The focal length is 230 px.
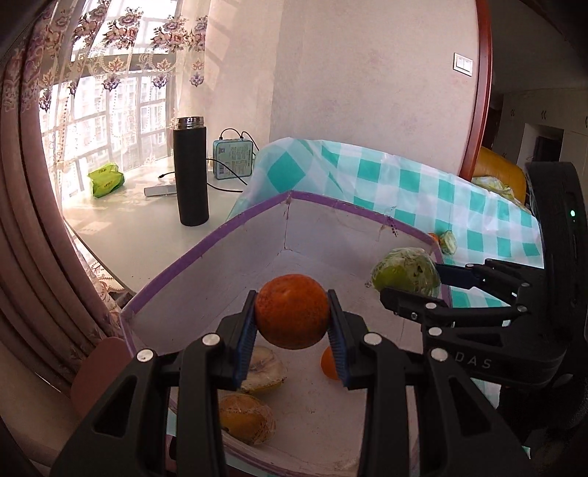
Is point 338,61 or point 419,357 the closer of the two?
point 419,357

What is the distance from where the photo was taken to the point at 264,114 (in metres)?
0.764

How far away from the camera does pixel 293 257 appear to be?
1.322 ft

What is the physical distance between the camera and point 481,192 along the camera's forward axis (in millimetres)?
473

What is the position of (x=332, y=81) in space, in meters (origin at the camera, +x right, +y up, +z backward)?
(0.169, 0.702, -0.800)

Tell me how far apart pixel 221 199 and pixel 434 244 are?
490 millimetres

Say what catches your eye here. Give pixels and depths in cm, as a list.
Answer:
- black flask (191,171): 38.0 cm
- purple box (257,209): 30.7 cm
- green packet (107,180): 53.3 cm

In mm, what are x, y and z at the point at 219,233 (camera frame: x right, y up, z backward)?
(-86, 10, -255)

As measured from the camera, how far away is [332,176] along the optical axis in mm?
465

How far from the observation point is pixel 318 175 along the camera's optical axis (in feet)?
1.352

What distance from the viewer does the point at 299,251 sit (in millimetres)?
410

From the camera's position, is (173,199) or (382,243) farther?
(173,199)

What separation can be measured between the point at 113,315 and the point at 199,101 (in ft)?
3.155

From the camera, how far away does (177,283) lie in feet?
0.678

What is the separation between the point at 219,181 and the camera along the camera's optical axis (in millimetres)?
670

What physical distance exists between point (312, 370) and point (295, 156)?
32.7 cm

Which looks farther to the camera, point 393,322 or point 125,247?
point 125,247

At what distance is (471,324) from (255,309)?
0.117 metres
